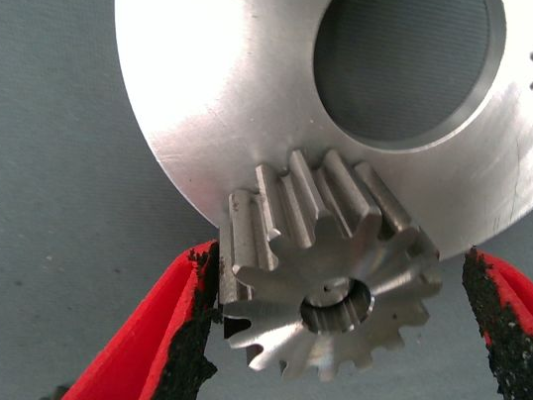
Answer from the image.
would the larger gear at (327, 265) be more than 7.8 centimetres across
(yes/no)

no

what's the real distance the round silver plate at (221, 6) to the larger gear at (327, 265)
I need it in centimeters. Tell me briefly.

Around 5.7 centimetres.

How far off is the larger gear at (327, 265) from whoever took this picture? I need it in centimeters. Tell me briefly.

7.8 centimetres, roughly.

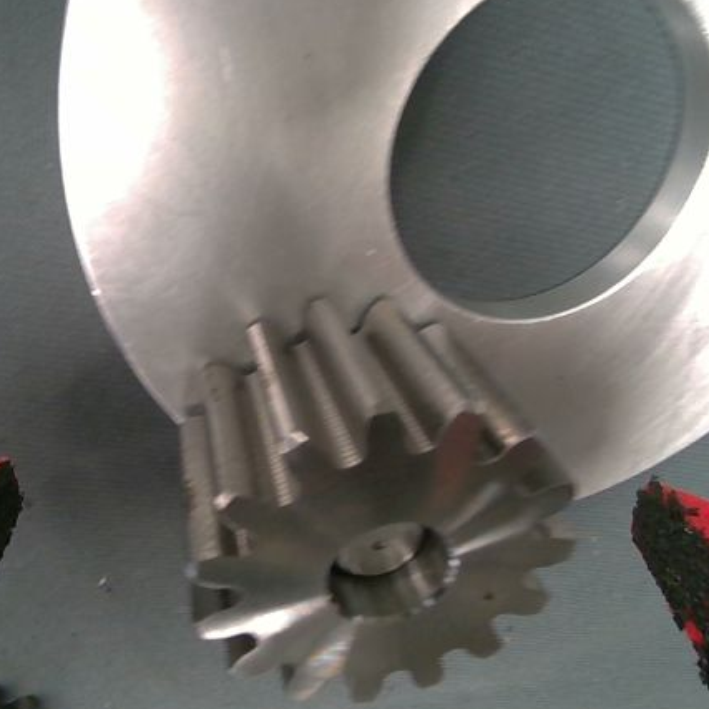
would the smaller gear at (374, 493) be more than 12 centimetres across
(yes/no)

no

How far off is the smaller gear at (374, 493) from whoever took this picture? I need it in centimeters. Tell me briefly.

7.8 centimetres, roughly.

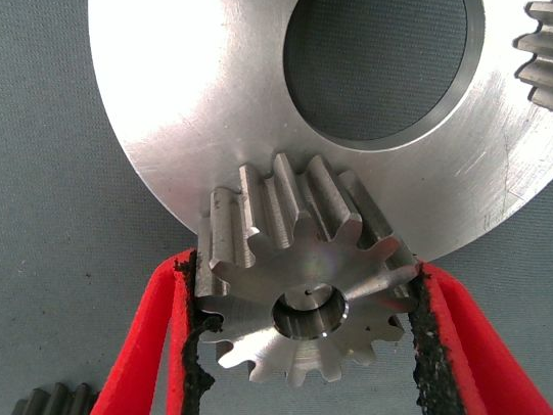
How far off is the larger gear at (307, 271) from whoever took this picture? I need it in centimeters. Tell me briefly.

7.9 centimetres, roughly.

